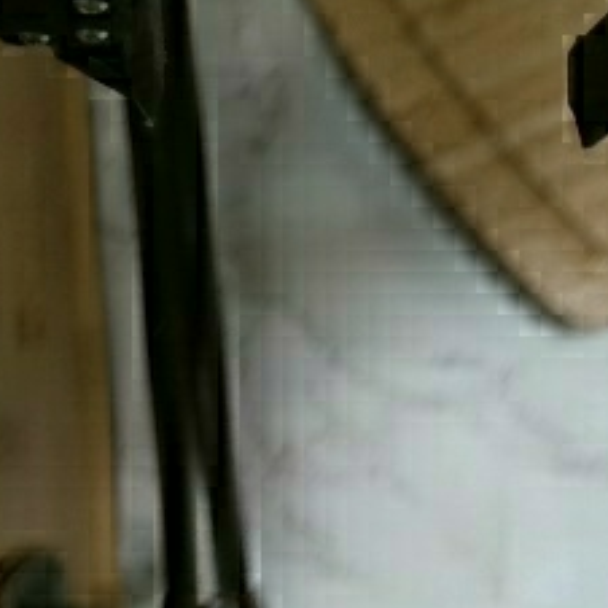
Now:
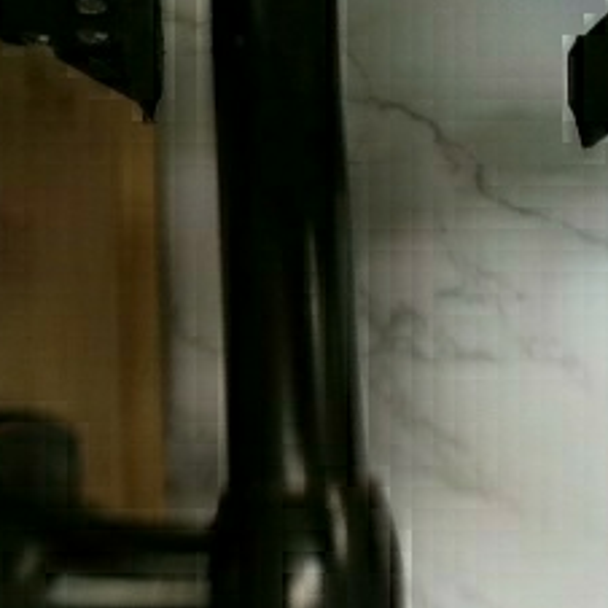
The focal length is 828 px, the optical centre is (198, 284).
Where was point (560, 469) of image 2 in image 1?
[397, 557]
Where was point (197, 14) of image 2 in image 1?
[132, 219]
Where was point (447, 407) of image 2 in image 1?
[320, 514]
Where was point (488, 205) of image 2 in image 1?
[344, 366]
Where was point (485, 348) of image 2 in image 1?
[344, 470]
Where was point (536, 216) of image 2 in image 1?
[377, 374]
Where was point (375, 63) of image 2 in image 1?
[263, 259]
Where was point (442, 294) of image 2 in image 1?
[314, 431]
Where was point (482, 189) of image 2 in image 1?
[340, 354]
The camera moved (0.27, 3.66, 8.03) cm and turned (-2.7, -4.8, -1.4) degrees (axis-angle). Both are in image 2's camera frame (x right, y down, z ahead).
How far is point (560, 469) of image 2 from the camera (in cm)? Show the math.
In image 1: (397, 557)
Lens distortion: small
With the camera's turn undone = (397, 557) rotated by (2.7, 4.8, 1.4) degrees = (462, 526)
Shift in x = 462 - 560 = -98 px
Pixels from centre = 462 - 198 = 264 px
Depth = (focal length * move right - pixels from centre * move ahead) / shift = (828 * 0.27 - 264 * 8.03) / (-98) = (223.56 - 2119.92) / (-98) = -1896.36 / (-98) = 19.4 cm
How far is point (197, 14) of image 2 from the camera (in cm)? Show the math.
In image 1: (132, 219)
Lens distortion: small
With the camera's turn undone = (132, 219) rotated by (2.7, 4.8, 1.4) degrees = (203, 179)
Shift in y = 179 - 14 = 165 px
Pixels from centre = 179 - 284 = -105 px
Depth = (focal length * move down - pixels from centre * move ahead) / shift = (828 * 3.66 - (-105) * 8.03) / 165 = (3030.48 - (-843.15)) / 165 = 3873.63 / 165 = 23.5 cm
